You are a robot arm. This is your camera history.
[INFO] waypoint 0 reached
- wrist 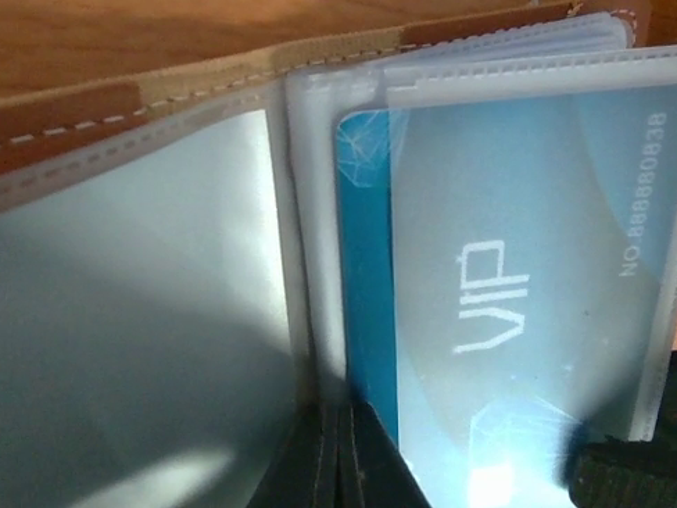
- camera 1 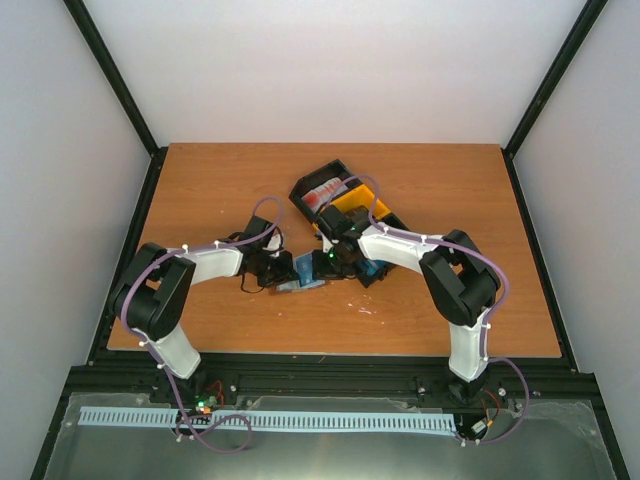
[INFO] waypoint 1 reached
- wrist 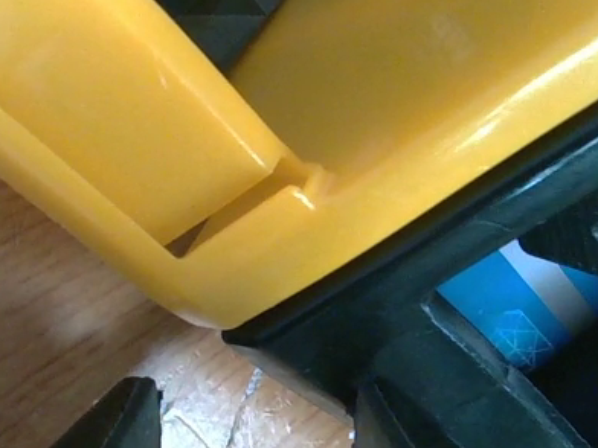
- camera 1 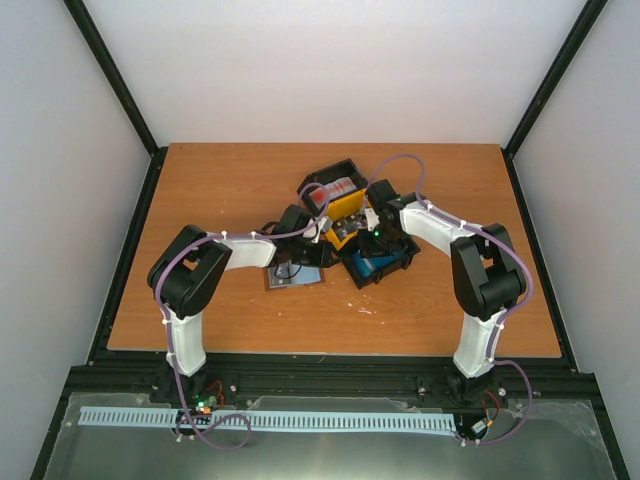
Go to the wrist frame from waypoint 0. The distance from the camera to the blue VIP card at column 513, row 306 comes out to ninety millimetres.
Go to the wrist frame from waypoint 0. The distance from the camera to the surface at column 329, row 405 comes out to ninety-one millimetres.
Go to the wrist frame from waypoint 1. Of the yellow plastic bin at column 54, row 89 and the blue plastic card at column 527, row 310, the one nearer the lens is the yellow plastic bin.
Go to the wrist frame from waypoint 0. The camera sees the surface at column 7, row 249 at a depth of sixty-one millimetres.
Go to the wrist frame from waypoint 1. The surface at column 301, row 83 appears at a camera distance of ninety-two millimetres.
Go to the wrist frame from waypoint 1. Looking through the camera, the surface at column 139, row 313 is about one hundred nine millimetres away.
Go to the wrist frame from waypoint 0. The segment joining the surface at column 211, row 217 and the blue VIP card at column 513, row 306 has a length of fifty-one millimetres.
